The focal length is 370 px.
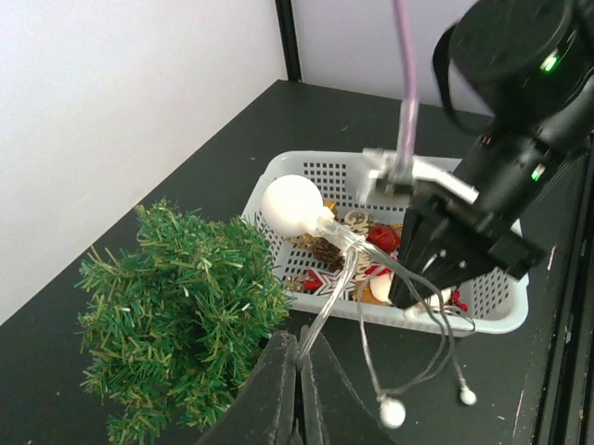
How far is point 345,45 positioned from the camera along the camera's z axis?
0.88 m

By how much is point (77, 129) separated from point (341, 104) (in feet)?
1.81

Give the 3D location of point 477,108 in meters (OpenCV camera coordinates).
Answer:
(0.392, -0.256, 0.792)

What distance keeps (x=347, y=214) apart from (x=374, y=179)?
0.38m

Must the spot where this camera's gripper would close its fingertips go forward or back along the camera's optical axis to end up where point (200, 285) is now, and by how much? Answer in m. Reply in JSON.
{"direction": "forward", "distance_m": 0.169}

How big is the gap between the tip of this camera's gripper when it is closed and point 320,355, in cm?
2.1

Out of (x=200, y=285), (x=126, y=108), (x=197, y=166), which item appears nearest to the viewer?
(x=200, y=285)

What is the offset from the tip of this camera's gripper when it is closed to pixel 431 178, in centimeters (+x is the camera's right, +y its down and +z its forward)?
(8.9, -6.5, 15.1)

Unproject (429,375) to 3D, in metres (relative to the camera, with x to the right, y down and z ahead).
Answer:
(0.158, 0.182, 0.438)

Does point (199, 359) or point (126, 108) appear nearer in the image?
point (199, 359)

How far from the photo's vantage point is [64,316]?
57.2 centimetres

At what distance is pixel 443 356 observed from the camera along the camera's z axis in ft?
1.49

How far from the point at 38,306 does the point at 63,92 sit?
34.6 cm

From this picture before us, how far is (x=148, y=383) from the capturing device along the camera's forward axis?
0.885 feet

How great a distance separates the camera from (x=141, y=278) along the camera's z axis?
0.28 meters

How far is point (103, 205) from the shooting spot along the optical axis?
0.66m

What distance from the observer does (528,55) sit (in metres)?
0.18

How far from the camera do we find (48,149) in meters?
0.55

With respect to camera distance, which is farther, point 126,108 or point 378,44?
point 378,44

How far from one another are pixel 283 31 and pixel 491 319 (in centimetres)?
83.4

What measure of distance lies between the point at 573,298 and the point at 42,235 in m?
0.80

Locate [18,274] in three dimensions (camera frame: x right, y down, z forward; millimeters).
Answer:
(-447, 80, 576)

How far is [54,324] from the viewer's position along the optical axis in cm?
56.5

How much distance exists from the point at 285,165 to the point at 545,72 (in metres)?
0.43

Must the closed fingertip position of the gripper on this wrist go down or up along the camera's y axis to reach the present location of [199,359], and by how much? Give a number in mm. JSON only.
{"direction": "down", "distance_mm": 69}

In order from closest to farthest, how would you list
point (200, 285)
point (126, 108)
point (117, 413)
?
point (200, 285)
point (117, 413)
point (126, 108)

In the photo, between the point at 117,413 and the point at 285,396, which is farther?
the point at 117,413
